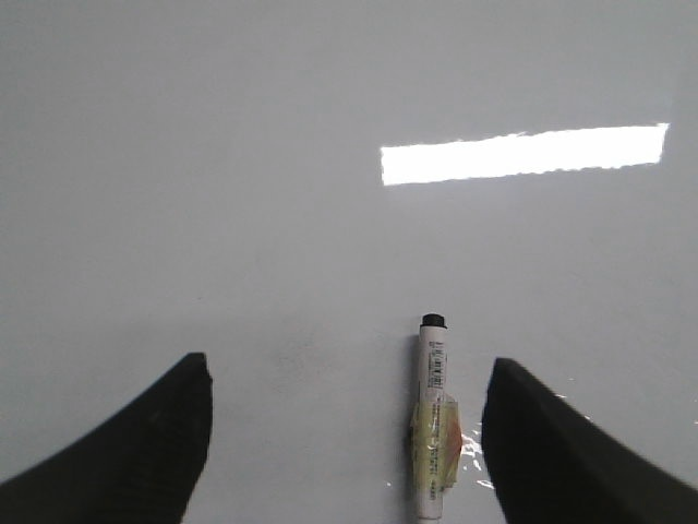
**Question:** Using depth, how far is the spot at (274, 115) from the spot at (505, 287)? Tell me briefly.
**Answer:** Close to 19.3 cm.

**Question:** Estimate the distance from the camera to the spot at (219, 484). Answer in a sentence.
**Answer:** The depth is 31.4 cm.

**Question:** The spot at (448, 369) and the spot at (676, 453): distance? Tell me briefly.
**Answer:** 13.8 cm or so.

**Question:** need distance the spot at (516, 147) to the spot at (479, 282)
Answer in a sentence.
**Answer:** I get 9.7 cm.

